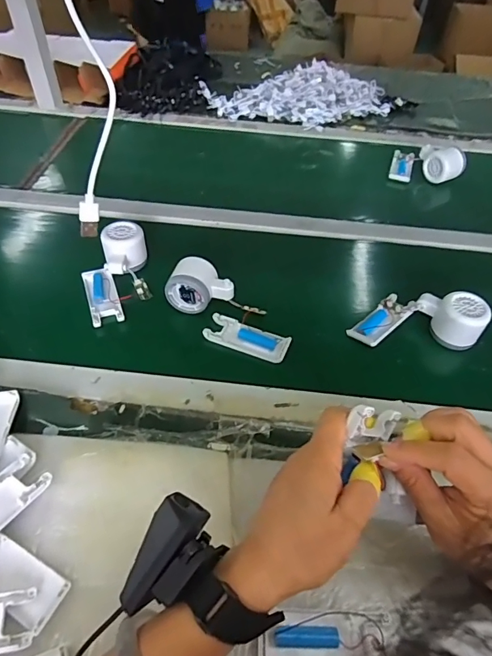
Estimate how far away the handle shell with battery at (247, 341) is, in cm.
53.9
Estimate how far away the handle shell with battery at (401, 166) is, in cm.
84.5
